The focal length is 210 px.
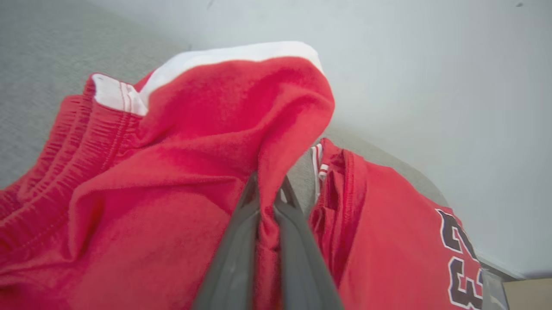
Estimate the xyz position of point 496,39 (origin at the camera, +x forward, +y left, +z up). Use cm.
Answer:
(28.3, -31.4, 18.6)

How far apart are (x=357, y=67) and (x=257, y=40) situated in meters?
0.184

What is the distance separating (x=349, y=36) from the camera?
336mm

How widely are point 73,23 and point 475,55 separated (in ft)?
1.684

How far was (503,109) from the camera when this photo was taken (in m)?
0.346

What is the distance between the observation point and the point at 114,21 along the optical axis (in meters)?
0.222

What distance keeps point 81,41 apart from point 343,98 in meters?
0.389

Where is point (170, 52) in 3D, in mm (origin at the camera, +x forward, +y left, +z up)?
(230, 116, 130)

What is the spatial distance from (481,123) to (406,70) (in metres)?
0.179

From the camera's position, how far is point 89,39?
0.195m

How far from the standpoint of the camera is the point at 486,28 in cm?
27.8

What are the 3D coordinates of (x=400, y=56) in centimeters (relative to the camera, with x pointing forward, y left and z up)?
(33.6, -20.0, 18.4)

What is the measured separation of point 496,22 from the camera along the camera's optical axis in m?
0.269

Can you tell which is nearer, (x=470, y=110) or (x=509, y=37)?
(x=509, y=37)

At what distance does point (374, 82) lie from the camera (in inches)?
14.91

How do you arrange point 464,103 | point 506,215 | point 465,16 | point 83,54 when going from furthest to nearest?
1. point 506,215
2. point 464,103
3. point 465,16
4. point 83,54

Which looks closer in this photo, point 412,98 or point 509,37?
point 509,37

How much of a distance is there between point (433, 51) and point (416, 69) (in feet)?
0.112

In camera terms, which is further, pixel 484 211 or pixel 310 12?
pixel 484 211

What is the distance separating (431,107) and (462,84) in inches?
2.20

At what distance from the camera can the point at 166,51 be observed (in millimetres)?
228

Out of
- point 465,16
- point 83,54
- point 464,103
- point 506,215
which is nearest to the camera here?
point 83,54

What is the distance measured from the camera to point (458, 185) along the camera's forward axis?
498 mm
